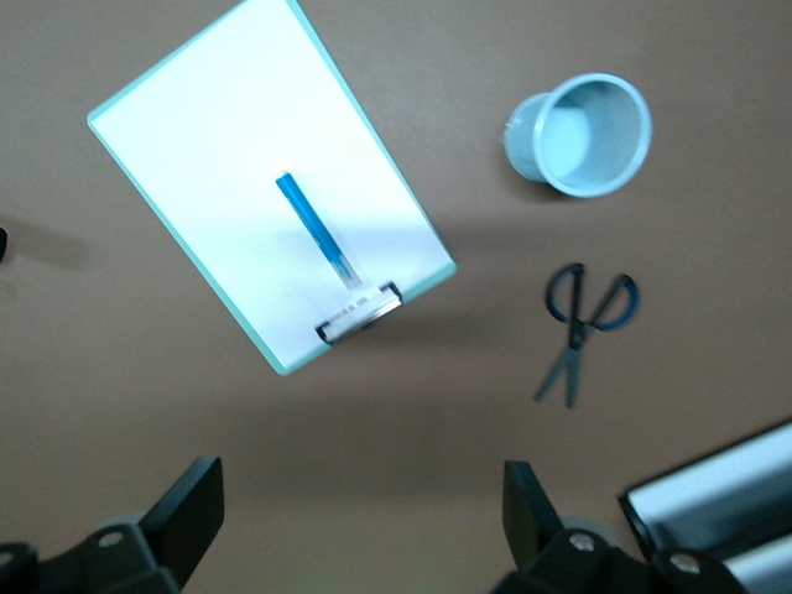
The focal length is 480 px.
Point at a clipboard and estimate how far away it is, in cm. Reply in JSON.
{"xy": [249, 104], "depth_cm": 43.9}
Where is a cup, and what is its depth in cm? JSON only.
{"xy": [578, 136], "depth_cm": 44.8}
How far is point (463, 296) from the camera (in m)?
0.498
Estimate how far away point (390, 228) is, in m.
0.474
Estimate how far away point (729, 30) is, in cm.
43.5
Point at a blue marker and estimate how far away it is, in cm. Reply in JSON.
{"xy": [287, 185], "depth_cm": 44.7}
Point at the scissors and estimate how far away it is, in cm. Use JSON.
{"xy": [582, 328], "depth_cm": 50.9}
